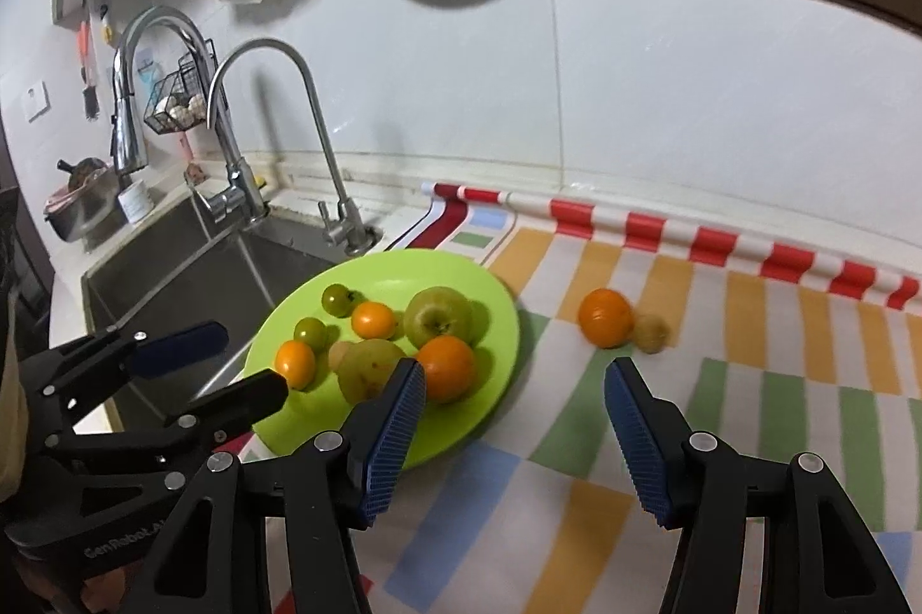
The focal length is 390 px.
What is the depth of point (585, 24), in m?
0.281
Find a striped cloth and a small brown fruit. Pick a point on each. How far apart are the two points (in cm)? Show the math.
Striped cloth: at (763, 394), depth ≈ 21.9 cm
Small brown fruit: at (649, 332), depth ≈ 25.4 cm
Difference across the image ≈ 9.0 cm
Depth difference = 25.4 − 21.9 = 3.5 cm
Distance = √(difference across the image² + depth difference²) = √(9.0² + 3.5²) = 9.7 cm
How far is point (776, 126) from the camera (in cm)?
25.6
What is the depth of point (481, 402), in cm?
22.6
